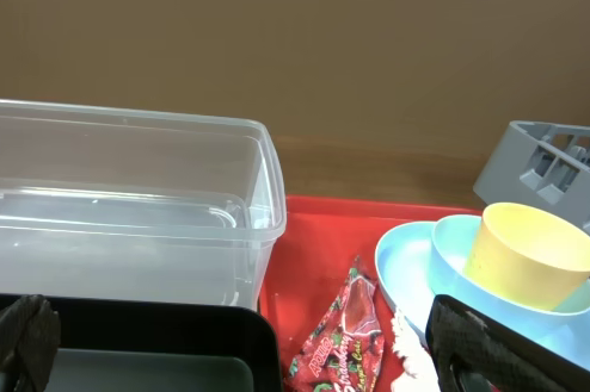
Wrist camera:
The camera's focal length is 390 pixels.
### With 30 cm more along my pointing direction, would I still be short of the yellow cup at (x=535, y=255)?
no

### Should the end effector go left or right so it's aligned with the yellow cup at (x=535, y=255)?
right

